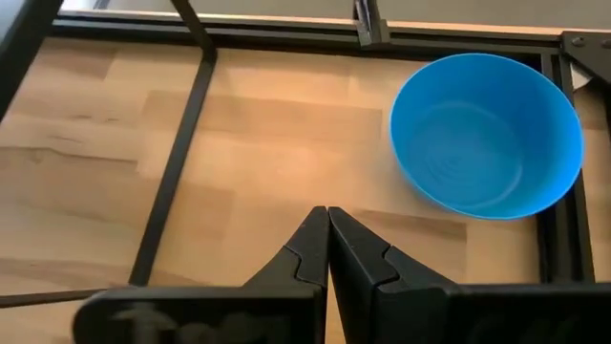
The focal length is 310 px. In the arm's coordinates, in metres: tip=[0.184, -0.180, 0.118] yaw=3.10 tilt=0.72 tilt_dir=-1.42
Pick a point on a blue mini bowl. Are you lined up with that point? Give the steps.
Blue mini bowl: at (487, 134)
Where the gripper would land, going straight down: (346, 256)
Offset right in the image: about 0.118 m
Offset up in the image: about 0.094 m
Image right, in the arm's axes = (cos(yaw), sin(yaw)) = (cos(3.10), sin(3.10)) = (-0.999, 0.042)
Image up, in the arm's axes = (-sin(yaw), cos(yaw)) = (-0.042, -0.999)
Move = offset right * image right + offset up * image up = 0.118 * (-0.999, 0.042) + 0.094 * (-0.042, -0.999) = (-0.122, -0.089) m
Goal = tip + move = (0.184, -0.180) + (-0.122, -0.089) = (0.062, -0.269) m
Length of the move = sqrt((-0.122)^2 + (-0.089)^2) = 0.151 m
Lined up (within 0.02 m)? 0.151 >= 0.02, so no
